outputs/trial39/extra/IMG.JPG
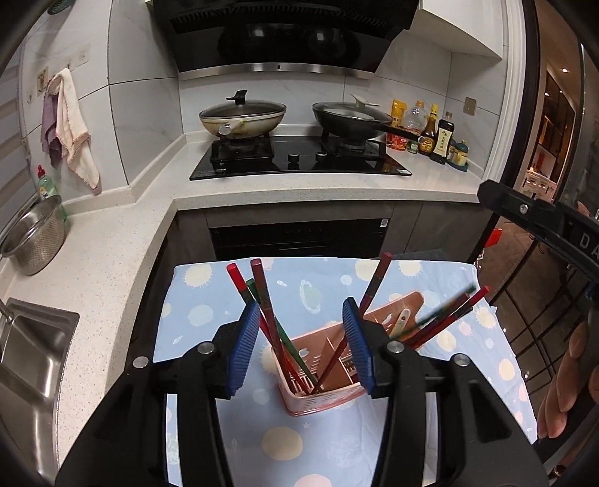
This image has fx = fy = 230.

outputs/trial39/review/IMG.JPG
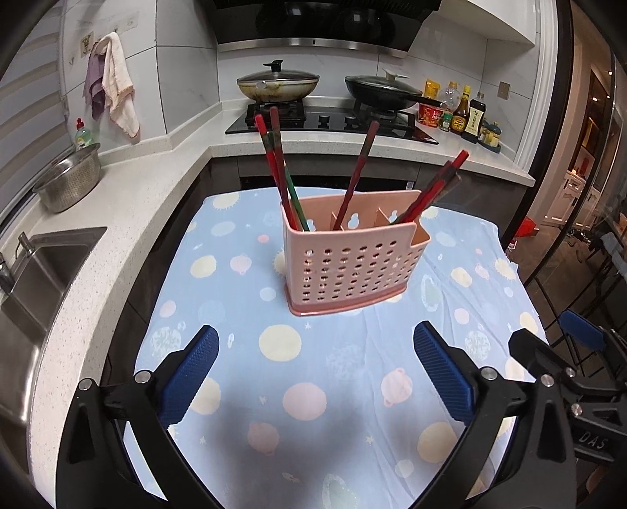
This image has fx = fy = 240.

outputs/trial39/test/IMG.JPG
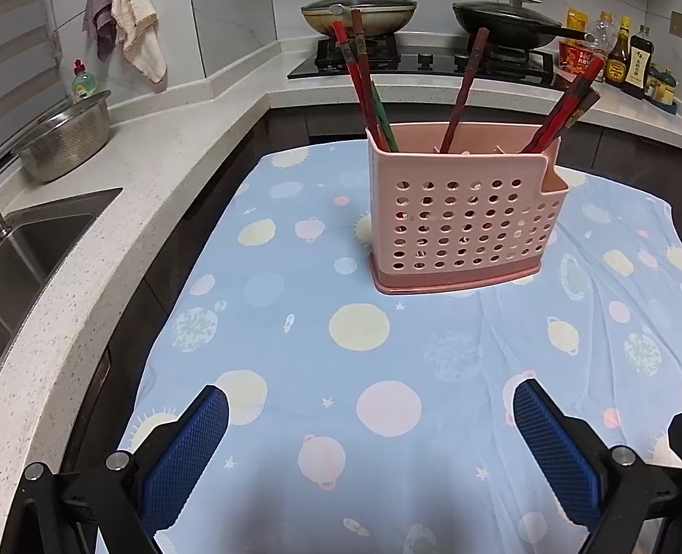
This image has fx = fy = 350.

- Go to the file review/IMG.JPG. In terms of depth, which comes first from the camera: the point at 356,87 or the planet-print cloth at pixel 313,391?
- the planet-print cloth at pixel 313,391
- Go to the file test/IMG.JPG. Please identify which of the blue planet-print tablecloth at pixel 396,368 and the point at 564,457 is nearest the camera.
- the point at 564,457
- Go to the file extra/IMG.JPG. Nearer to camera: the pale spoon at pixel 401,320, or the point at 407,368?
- the point at 407,368
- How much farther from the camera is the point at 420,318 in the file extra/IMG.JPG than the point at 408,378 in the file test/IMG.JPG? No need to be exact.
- 111 mm
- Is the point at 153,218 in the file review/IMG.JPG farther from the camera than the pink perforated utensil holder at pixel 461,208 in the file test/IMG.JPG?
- yes
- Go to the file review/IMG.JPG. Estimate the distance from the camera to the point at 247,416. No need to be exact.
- 218 mm
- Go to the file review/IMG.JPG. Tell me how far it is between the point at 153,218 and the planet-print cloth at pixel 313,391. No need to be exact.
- 390 mm
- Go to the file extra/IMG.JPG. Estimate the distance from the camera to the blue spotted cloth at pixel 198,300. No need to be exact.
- 387 mm
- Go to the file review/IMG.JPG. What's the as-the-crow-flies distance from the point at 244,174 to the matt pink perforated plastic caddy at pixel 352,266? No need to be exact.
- 581 mm
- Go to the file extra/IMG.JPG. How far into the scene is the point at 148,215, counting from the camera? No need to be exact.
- 492 mm
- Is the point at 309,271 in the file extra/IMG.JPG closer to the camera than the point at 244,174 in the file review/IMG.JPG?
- yes
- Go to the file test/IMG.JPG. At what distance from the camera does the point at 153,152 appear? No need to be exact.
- 516 mm
